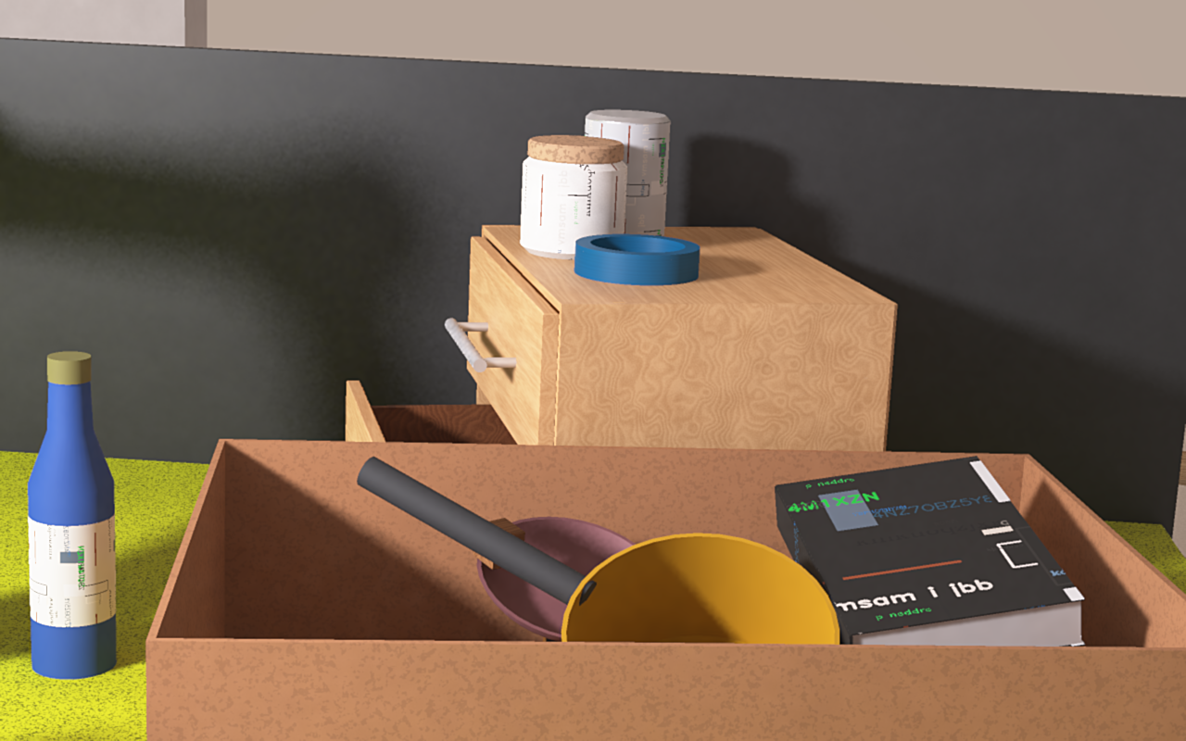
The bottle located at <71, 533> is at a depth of 1.38 m.
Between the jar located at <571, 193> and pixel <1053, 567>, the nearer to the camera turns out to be pixel <1053, 567>.
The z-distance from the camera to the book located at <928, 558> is 1.25 m.
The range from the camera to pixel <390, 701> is 1.04 m.
